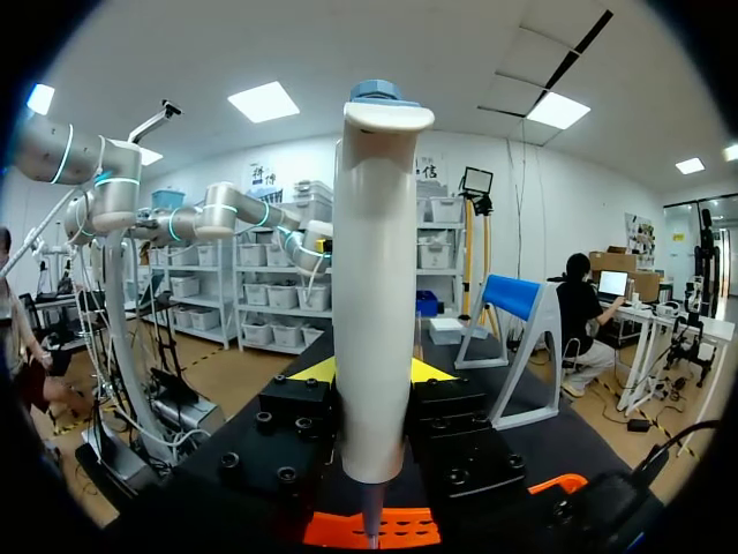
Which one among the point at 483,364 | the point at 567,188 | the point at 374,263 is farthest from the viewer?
the point at 567,188

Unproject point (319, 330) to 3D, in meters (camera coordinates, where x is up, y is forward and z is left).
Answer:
(-0.607, 2.320, 0.530)

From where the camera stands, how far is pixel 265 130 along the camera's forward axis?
8.056 ft

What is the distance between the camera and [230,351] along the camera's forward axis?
233.4 centimetres

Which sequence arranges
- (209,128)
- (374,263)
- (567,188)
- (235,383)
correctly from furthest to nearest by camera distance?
(567,188)
(209,128)
(235,383)
(374,263)

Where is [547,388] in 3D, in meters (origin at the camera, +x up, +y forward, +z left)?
(-0.287, 0.422, -0.418)

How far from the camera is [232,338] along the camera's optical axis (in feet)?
8.839

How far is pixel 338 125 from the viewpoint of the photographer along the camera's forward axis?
2514 millimetres

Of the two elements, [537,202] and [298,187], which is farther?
[537,202]

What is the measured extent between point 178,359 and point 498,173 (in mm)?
4237

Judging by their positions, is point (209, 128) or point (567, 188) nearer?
point (209, 128)

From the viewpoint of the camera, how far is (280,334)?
7.672 feet

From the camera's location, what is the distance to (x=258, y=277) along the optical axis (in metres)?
2.828

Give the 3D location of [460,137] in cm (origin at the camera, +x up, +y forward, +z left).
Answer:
(161.0, 254.1, -106.8)

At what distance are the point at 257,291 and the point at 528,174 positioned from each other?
3.521 metres

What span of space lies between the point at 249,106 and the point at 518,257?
3416mm

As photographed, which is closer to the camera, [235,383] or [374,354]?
[374,354]

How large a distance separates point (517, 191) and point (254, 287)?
324.8cm

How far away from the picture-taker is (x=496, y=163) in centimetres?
250.9

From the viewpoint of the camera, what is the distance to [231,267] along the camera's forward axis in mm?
2647

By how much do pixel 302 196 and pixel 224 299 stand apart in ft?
5.302

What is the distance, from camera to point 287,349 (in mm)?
2329

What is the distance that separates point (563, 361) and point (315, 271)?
170.3cm
